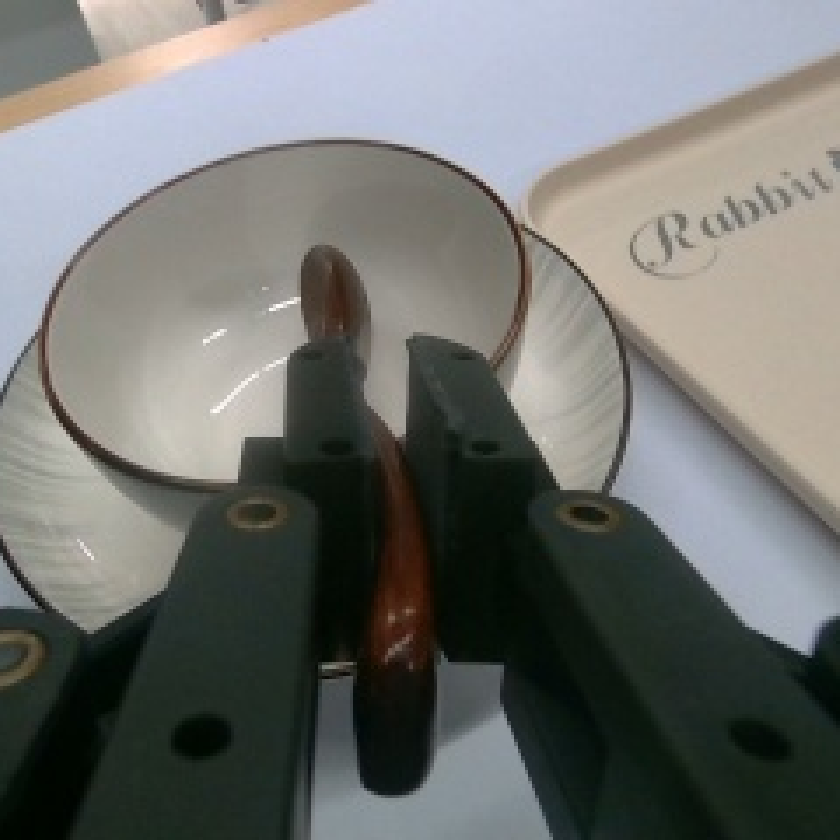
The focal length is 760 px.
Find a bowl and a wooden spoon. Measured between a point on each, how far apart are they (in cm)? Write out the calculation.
Bowl: at (173, 327), depth: about 21.8 cm
Wooden spoon: at (397, 645), depth: about 8.2 cm
Offset across the image: about 7.3 cm
Depth offset = 21.8 - 8.2 = 13.6 cm
Total distance = sqrt(offset across the image^2 + depth offset^2) = sqrt(7.3^2 + 13.6^2) = 15.4 cm
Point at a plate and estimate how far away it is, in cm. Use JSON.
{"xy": [89, 526], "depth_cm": 21.1}
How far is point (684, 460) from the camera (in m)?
0.216
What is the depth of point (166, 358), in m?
0.217
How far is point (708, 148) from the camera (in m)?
0.301
